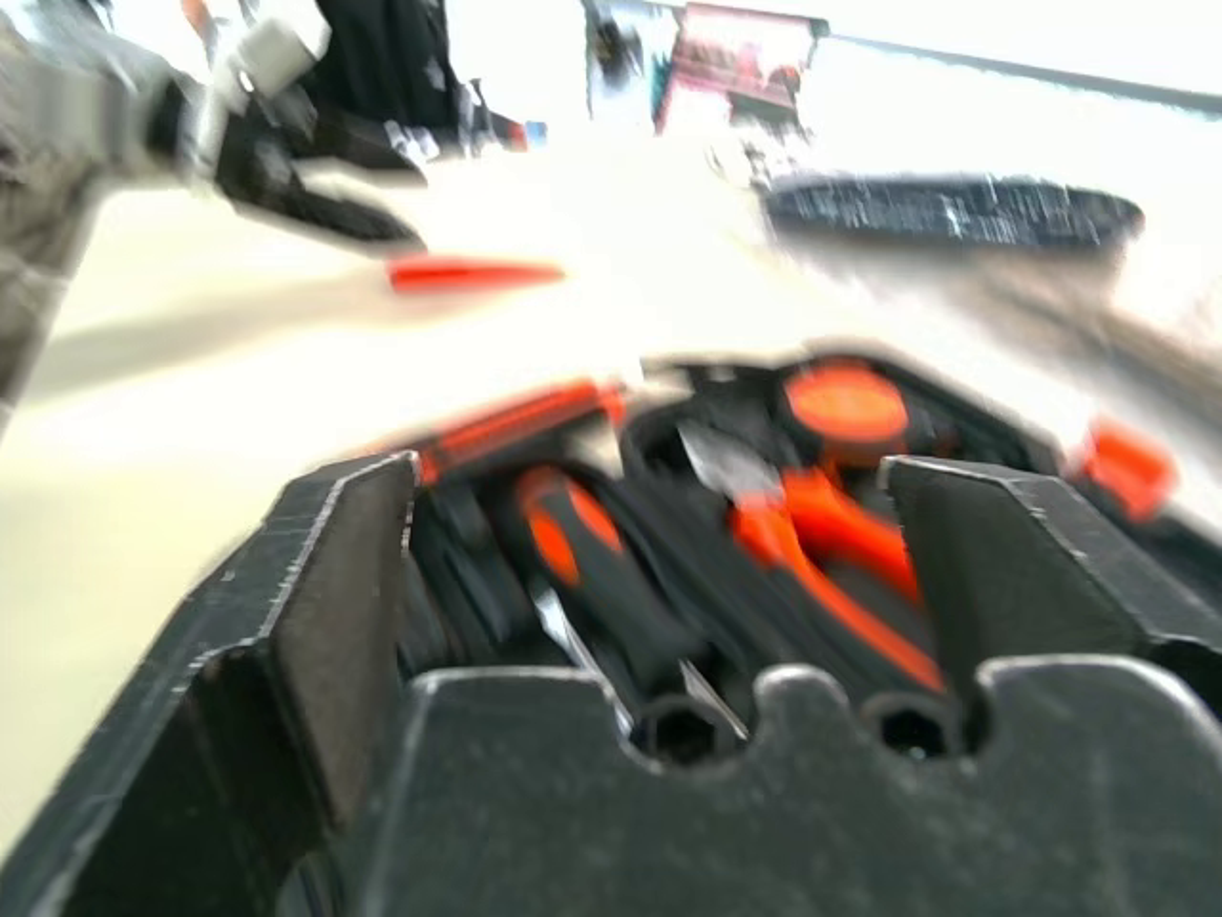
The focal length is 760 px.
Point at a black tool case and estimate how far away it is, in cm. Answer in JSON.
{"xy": [329, 740], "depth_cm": 6.9}
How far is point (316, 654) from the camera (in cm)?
6.8
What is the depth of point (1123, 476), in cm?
26.5
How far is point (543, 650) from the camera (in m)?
0.224
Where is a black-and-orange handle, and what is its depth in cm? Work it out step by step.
Pixel: (592, 568)
Edges: (570, 606), (632, 559)
Span in the image = √((632 - 570)² + (606 - 559)²) = 78 px
Physical span ≈ 2.4 cm
Distance = focal length × physical span / span in the image = 760 × 2.4 / 78 = 23.4 cm
